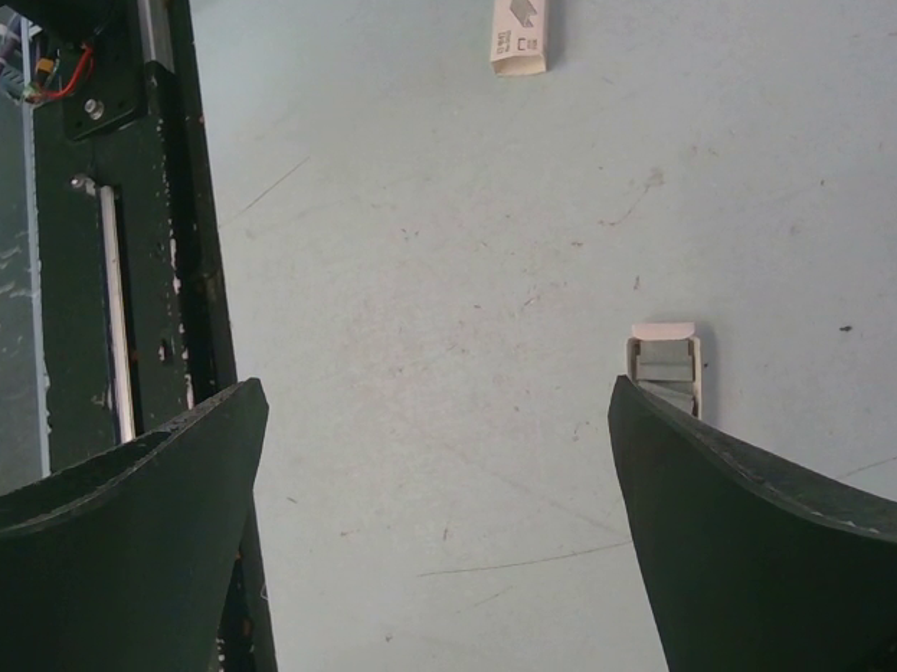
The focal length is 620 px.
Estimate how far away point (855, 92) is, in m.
0.297
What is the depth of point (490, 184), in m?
0.351
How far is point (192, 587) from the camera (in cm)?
10.5
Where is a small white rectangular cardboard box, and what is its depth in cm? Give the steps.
Pixel: (519, 17)
Endpoints: (493, 28), (545, 29)
Size in pixels = √((545 − 493)² + (29 − 28)²) = 52 px
True size ≈ 2.9 cm
Depth = focal length × true size ÷ size in pixels = 620 × 2.9 ÷ 52 = 34.6 cm
